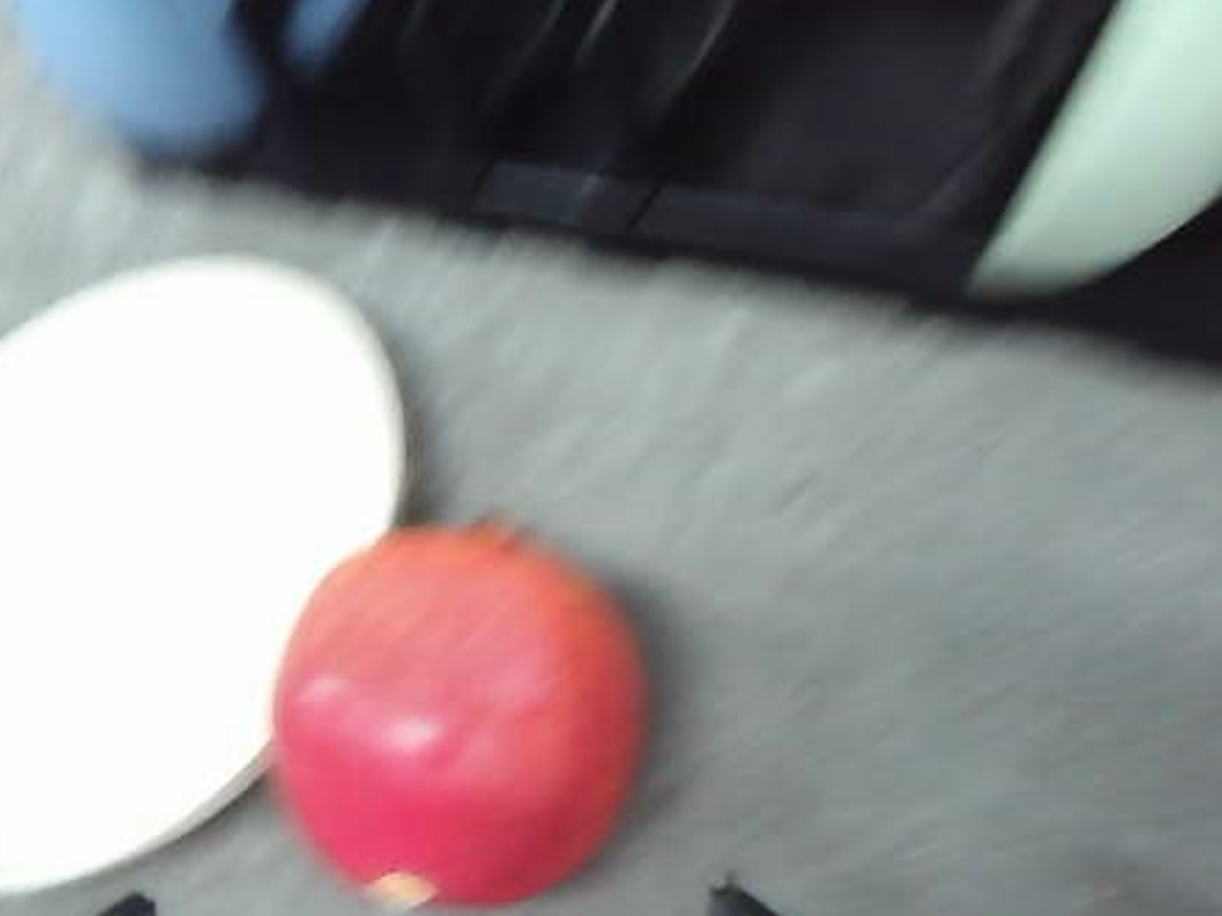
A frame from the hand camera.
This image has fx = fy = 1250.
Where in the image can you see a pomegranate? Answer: (460, 716)
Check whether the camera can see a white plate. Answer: Yes.
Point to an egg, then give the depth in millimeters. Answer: No egg in this image.
